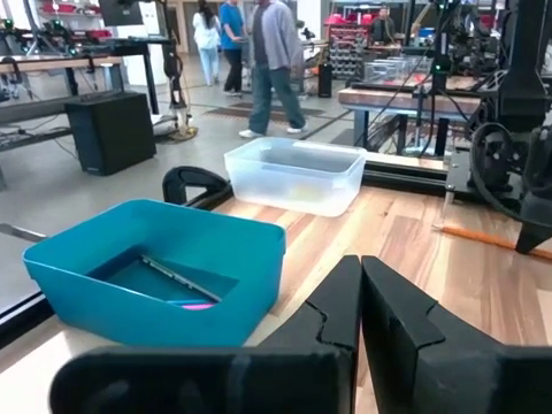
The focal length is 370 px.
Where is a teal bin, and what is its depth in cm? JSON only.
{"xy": [110, 294], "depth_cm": 26.4}
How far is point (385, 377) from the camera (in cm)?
7.6
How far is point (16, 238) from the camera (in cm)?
210.4
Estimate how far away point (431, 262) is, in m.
0.414
